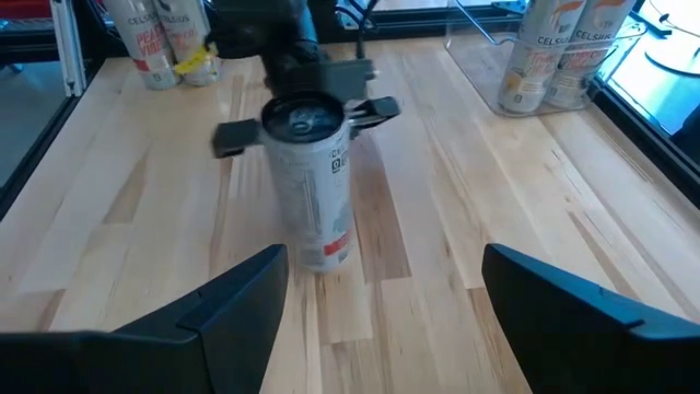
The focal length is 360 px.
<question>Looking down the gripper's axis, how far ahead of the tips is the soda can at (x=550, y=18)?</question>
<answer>335 mm.</answer>
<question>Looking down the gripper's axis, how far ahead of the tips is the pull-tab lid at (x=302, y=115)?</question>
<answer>151 mm.</answer>
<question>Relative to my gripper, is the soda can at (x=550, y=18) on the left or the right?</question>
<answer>Right.</answer>
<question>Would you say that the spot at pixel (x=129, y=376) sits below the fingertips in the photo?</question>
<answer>Yep.</answer>
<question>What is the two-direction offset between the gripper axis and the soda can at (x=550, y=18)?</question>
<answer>200 mm right and 105 mm up.</answer>
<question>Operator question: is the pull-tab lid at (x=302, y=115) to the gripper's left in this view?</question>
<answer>Yep.</answer>
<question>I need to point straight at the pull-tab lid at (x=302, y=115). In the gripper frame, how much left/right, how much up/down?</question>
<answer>48 mm left and 23 mm up.</answer>
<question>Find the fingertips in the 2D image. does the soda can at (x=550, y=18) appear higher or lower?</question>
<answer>Higher.</answer>
